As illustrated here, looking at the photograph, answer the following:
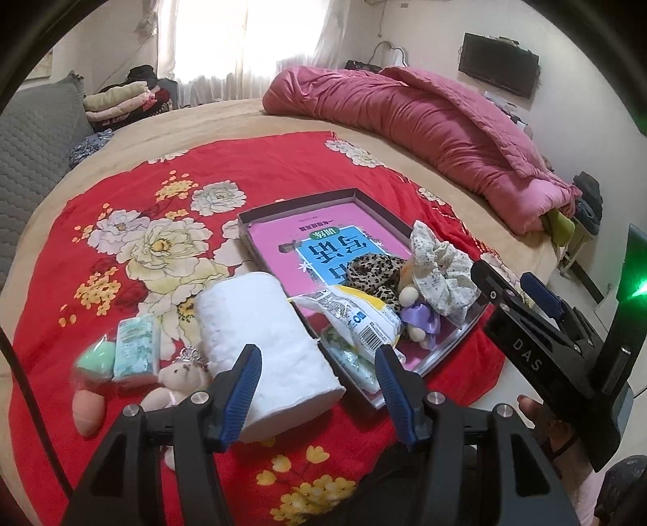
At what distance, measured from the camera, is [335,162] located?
22.46 inches

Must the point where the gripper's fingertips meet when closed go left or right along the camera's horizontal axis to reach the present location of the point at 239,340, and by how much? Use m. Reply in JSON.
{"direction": "left", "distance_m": 0.056}

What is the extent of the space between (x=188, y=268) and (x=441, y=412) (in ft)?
1.044

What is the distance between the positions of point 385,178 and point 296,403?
0.537 m

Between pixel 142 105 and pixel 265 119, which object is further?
pixel 142 105

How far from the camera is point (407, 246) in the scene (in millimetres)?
371

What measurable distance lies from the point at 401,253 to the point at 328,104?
2.828ft

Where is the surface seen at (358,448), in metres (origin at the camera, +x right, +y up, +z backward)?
(0.034, -0.148, -0.185)

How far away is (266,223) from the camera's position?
35.6 cm

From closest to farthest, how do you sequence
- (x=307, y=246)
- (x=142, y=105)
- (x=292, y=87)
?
(x=307, y=246) → (x=292, y=87) → (x=142, y=105)

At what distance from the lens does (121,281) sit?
264 mm

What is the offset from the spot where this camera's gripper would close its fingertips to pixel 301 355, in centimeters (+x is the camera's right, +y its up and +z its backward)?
(-1.3, -1.6, -3.7)

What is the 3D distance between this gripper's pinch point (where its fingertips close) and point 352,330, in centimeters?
8.5

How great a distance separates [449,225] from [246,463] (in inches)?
19.39

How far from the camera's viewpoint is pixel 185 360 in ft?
0.650

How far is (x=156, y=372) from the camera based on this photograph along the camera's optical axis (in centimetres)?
18.5

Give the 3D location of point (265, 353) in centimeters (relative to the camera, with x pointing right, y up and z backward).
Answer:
(-3.7, -4.8, -16.1)

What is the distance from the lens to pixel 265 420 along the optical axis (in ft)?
0.448

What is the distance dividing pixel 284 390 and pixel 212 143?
687 mm

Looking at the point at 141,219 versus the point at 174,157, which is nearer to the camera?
the point at 141,219

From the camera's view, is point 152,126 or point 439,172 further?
point 152,126

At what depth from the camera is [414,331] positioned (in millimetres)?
229

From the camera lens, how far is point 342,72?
2.891 feet

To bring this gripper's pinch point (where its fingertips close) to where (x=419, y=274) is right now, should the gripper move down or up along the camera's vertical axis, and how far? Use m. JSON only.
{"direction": "up", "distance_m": 0.044}

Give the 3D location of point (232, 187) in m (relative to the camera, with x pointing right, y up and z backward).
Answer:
(-0.173, 0.189, -0.444)

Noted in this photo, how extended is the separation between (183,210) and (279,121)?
2.304 ft

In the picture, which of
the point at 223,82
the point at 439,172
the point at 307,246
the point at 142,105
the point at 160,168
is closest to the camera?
the point at 307,246
